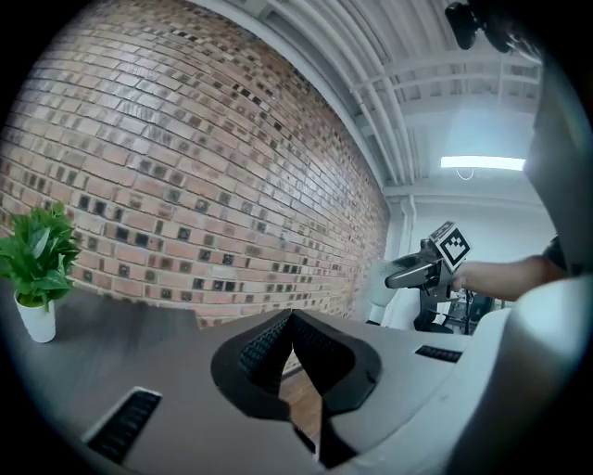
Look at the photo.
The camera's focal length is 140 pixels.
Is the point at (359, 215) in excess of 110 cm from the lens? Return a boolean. true
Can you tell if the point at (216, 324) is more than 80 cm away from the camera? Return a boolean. false
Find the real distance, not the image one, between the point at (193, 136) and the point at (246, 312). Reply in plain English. Looks like 80.9 cm.
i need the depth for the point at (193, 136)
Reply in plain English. The point at (193, 136) sits about 39.3 cm away.
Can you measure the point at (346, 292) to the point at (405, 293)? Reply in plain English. roughly 149.1 cm
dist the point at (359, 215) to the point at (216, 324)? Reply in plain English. About 153.1 cm apart.
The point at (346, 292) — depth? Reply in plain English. Its depth is about 141.7 cm.
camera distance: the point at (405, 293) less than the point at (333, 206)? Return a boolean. false
